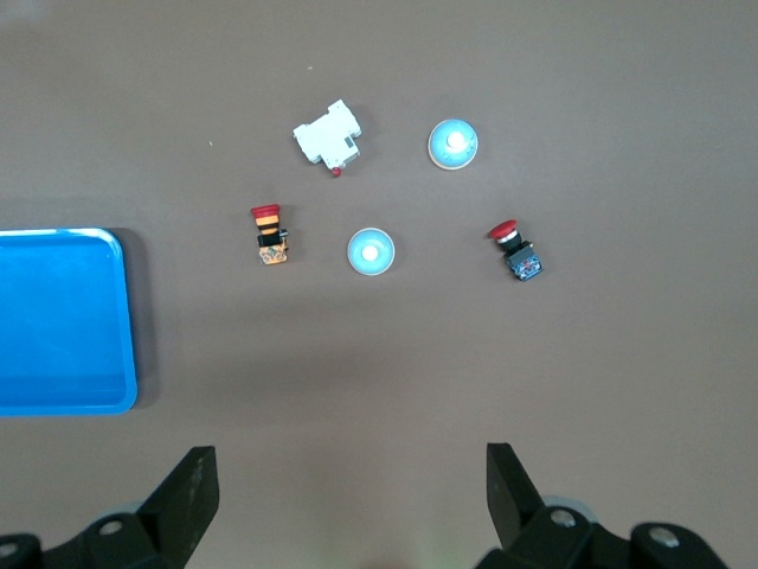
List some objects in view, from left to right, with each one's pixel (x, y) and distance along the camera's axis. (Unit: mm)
1. blue plastic tray: [65, 337], 661 mm
2. toy figure: [272, 240], 606 mm
3. white plastic toy: [329, 139], 579 mm
4. blue round disc: [371, 250], 595 mm
5. blue round disc: [453, 144], 568 mm
6. toy figure: [521, 260], 596 mm

